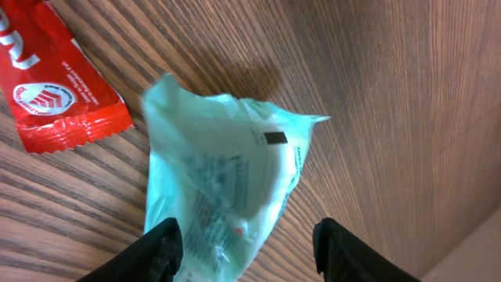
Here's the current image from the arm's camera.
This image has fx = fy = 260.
side-to-side offset of the pale green pouch from fingertips
(in mm)

Left by 7 millimetres.

Find the distance between the pale green pouch and the camera. (in mm)

Approximately 94 millimetres.

How far above or below the gripper's pointing line does the pale green pouch sit in the in-hand camera, in mm?

Up by 31 millimetres.

